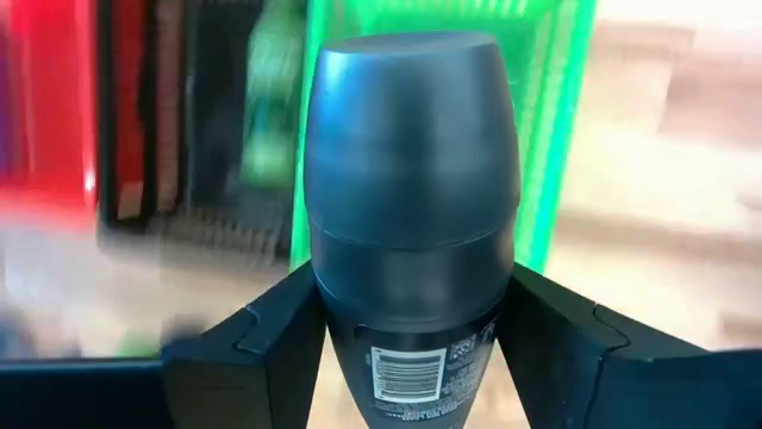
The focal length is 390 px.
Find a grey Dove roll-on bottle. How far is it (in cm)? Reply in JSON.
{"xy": [411, 156], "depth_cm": 6.6}
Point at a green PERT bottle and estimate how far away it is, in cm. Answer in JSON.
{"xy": [276, 41], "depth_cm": 21.1}
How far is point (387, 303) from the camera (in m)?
0.076
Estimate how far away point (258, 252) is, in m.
0.249
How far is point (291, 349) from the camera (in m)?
0.072
